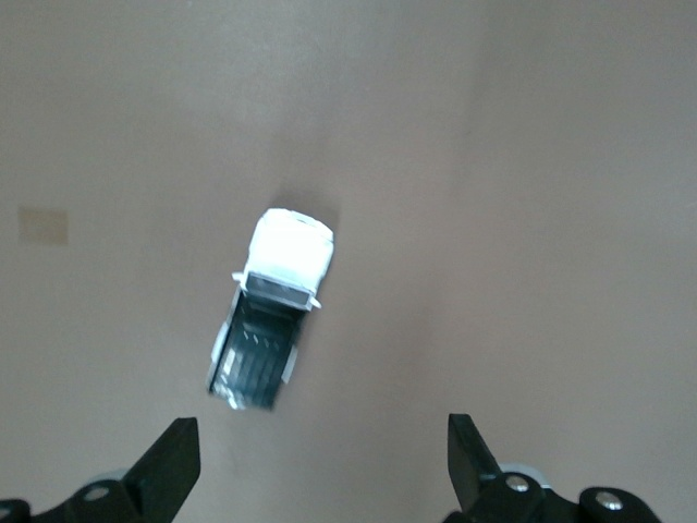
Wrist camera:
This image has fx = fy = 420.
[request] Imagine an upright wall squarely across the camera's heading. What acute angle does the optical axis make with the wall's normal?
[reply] about 78 degrees
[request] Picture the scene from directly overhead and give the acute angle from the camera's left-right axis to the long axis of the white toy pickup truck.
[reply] about 66 degrees
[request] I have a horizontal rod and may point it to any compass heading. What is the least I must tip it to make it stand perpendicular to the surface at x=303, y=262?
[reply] about 75 degrees
